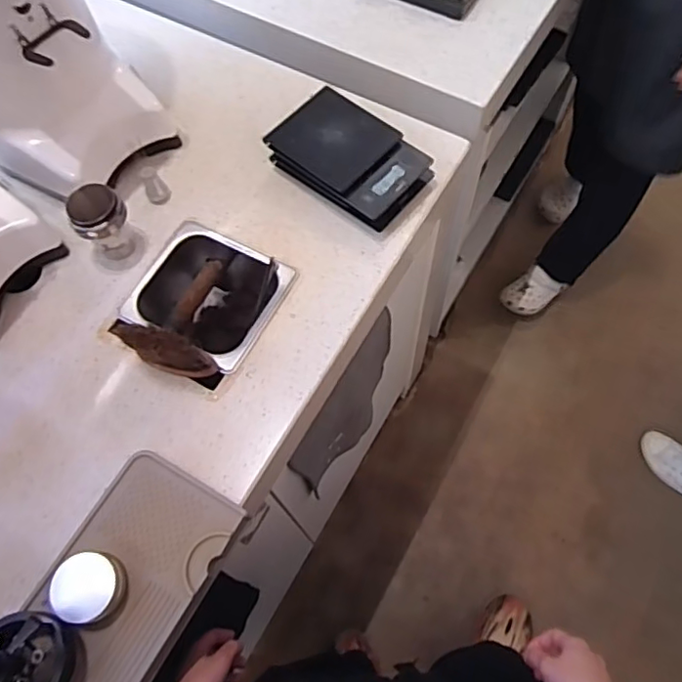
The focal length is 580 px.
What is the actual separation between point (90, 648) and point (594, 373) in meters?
1.278

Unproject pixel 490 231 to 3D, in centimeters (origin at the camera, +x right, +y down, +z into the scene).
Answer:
(39.5, -29.0, 153.6)

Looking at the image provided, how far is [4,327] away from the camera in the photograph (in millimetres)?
718

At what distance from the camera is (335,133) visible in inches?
28.45

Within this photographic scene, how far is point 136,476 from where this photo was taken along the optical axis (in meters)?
0.623

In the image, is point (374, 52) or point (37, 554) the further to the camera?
point (374, 52)

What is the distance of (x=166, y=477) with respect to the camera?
0.622 meters

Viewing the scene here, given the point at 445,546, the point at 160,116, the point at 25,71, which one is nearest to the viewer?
the point at 25,71

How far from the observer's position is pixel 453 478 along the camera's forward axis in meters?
1.374

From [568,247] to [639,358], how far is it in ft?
1.124

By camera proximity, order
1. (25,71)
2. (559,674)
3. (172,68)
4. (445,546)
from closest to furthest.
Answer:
(559,674)
(25,71)
(172,68)
(445,546)

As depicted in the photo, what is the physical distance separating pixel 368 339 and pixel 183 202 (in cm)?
30.6

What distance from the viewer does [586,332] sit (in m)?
1.497

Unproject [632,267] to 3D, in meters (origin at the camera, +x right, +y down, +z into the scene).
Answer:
(0.743, -0.188, 1.485)

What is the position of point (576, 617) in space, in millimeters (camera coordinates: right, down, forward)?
(499, 584, 1233)

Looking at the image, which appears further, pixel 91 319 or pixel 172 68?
pixel 172 68

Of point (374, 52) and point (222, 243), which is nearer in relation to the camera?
point (222, 243)

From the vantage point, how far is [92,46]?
68.0 cm

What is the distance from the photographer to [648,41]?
1.014 metres

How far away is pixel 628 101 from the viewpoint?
1.112m

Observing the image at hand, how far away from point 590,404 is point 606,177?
0.535 m

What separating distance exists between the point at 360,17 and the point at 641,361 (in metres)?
1.074

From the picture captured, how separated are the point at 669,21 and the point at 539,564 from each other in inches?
42.38
